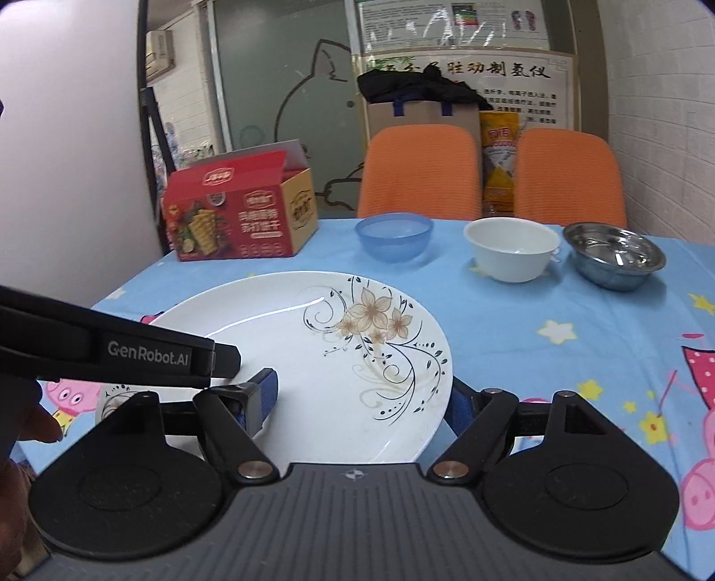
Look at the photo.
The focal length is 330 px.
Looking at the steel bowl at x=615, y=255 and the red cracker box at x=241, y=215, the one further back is the red cracker box.
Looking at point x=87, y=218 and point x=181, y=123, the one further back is point x=181, y=123.
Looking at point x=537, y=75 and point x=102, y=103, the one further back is point x=537, y=75.
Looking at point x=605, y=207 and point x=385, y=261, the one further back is point x=605, y=207.
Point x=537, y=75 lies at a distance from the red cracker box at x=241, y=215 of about 128 cm.
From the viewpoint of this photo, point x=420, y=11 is 99 cm away.
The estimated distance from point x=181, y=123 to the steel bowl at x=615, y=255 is 215 cm.
